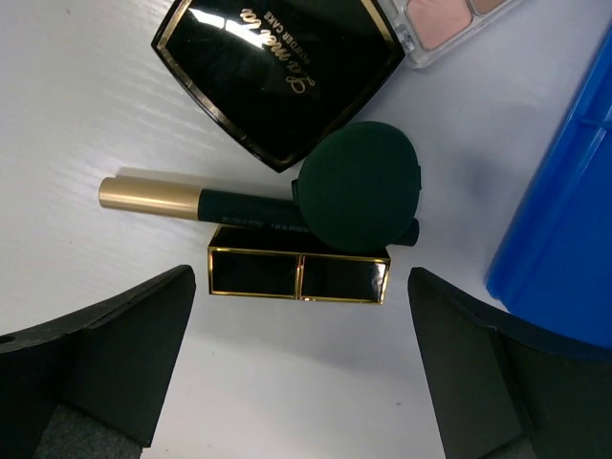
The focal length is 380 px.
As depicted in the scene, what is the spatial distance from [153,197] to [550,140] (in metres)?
0.166

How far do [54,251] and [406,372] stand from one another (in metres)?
0.186

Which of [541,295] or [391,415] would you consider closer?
[541,295]

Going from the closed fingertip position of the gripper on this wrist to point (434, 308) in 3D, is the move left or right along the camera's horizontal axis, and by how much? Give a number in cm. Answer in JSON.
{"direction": "right", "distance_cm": 4.4}

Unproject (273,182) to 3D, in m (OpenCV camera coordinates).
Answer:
(-0.017, -0.019, 0.160)

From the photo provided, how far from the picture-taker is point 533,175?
6.42 inches

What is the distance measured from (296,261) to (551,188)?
108mm

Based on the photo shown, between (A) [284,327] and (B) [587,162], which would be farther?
(A) [284,327]

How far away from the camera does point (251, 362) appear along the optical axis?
0.199m

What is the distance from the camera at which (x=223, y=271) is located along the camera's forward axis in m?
0.152

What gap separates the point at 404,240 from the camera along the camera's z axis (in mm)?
162

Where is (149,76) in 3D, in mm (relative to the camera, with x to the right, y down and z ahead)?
(-63, -57, 141)

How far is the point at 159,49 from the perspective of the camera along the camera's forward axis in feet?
0.403

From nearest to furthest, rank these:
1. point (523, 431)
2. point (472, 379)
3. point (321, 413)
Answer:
1. point (523, 431)
2. point (472, 379)
3. point (321, 413)

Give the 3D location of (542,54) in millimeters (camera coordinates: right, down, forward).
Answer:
(88, -66, 143)

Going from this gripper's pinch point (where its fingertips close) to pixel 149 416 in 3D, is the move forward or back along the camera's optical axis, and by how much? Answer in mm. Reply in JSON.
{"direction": "back", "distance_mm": 37}

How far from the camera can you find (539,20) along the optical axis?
0.454ft

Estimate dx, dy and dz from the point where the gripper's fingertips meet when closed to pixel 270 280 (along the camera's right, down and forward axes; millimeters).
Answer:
(-12, 3, 6)

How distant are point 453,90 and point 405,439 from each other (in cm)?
20.1

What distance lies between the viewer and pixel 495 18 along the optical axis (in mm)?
135

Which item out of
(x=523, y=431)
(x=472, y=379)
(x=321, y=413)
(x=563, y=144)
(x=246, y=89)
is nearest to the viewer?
(x=523, y=431)

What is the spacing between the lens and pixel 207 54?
12.3cm

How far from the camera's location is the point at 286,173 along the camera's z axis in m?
0.158

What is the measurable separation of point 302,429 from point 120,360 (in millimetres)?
159

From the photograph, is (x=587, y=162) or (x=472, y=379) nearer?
(x=472, y=379)

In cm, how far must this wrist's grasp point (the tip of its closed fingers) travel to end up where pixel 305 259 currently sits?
0.7

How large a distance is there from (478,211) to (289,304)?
0.099 metres
